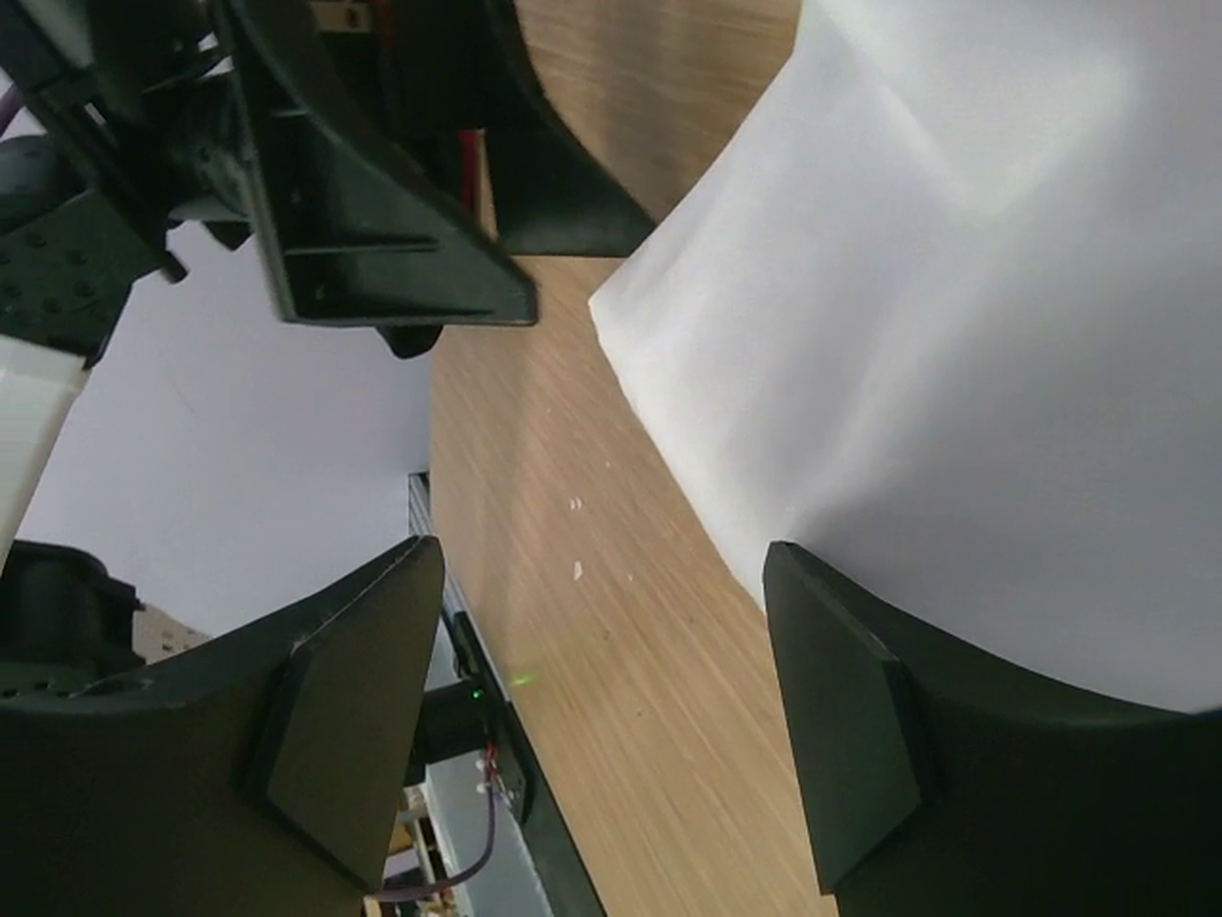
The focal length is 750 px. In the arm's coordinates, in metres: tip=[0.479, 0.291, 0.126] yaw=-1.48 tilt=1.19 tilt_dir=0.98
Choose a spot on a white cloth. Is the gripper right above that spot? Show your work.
White cloth: pixel (913, 344)
Going straight down, the gripper lands at: (961, 484)
Offset right in the image ≈ 0.022 m (as if seen from straight overhead; perspective puts the point's pixel left of the landing spot)
Offset up in the image ≈ 0.040 m
Image right, in the arm's axes = (cos(yaw), sin(yaw)) = (cos(-1.48), sin(-1.48)) = (0.091, -0.996)
Image up, in the arm's axes = (-sin(yaw), cos(yaw)) = (0.996, 0.091)
Move = offset right * image right + offset up * image up = 0.022 * (0.091, -0.996) + 0.040 * (0.996, 0.091) = (0.042, -0.018) m
Target = tip + move = (0.479, 0.291) + (0.042, -0.018) = (0.521, 0.273) m
Length of the move = sqrt(0.042^2 + (-0.018)^2) = 0.046 m
Lined up (within 0.02 m)? 0.046 >= 0.02, so no
